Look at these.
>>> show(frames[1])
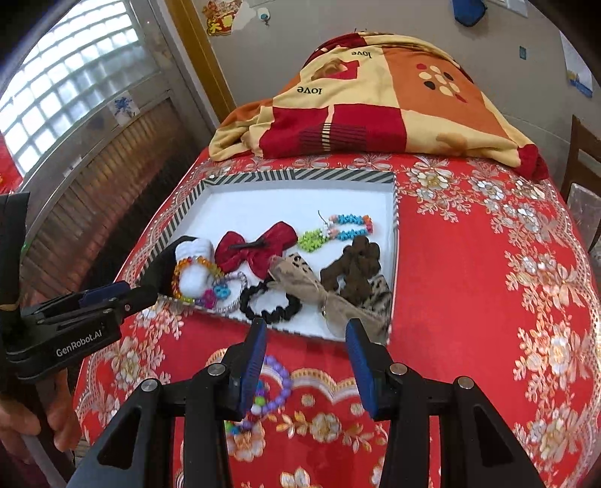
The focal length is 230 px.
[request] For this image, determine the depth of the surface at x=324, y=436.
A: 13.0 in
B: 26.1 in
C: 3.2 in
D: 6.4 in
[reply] D
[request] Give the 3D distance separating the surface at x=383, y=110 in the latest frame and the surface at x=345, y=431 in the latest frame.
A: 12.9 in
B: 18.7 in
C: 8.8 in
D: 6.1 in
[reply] B
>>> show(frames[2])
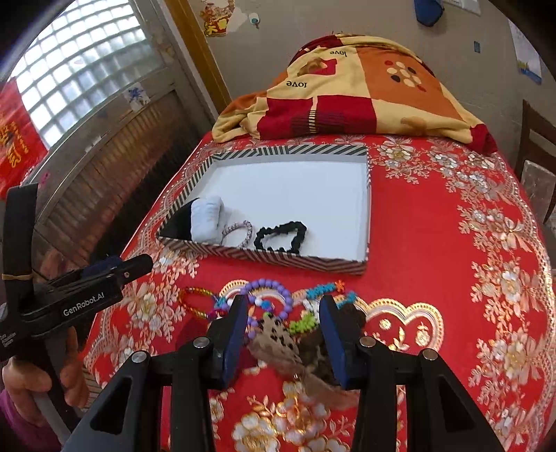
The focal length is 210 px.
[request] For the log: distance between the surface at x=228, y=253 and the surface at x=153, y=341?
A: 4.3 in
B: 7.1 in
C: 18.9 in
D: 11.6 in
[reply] B
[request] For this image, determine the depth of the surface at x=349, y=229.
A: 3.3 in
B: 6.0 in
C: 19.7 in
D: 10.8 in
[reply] D
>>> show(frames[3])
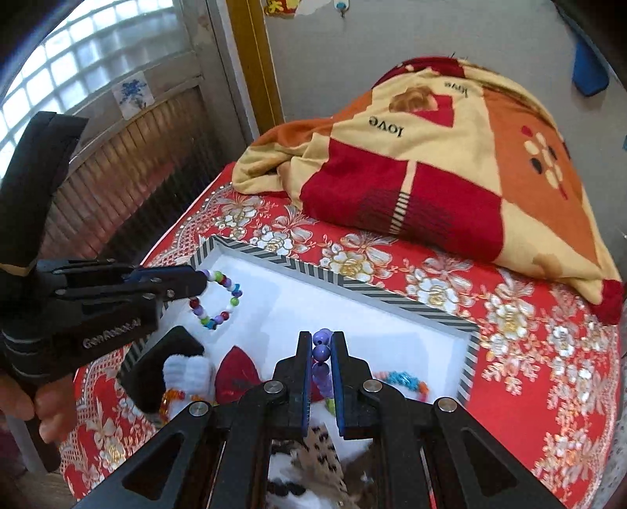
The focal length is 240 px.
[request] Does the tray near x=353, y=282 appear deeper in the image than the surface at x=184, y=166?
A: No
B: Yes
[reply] A
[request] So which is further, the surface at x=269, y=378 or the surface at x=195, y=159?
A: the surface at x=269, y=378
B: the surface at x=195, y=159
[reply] B
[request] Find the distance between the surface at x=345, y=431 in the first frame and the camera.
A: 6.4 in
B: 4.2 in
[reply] A
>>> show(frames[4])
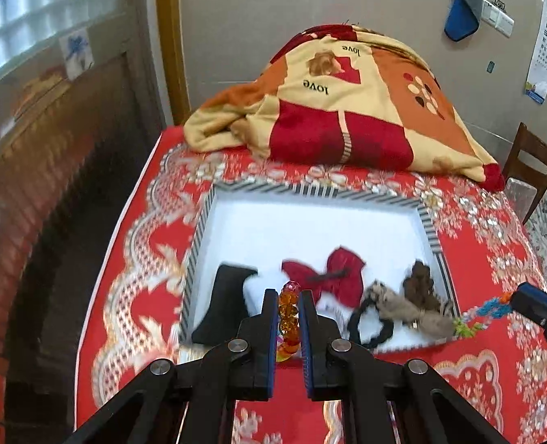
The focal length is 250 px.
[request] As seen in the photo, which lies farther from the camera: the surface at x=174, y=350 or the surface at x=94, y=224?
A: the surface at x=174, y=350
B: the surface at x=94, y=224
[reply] B
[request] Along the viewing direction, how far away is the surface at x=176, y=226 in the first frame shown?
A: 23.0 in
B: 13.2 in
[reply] B
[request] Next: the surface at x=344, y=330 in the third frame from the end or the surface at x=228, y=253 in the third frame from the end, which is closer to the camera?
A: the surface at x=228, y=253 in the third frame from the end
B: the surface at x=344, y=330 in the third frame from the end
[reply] B
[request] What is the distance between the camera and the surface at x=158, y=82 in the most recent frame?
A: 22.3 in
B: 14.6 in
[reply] A
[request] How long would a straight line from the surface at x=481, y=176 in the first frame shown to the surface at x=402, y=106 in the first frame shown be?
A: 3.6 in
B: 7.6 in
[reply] B
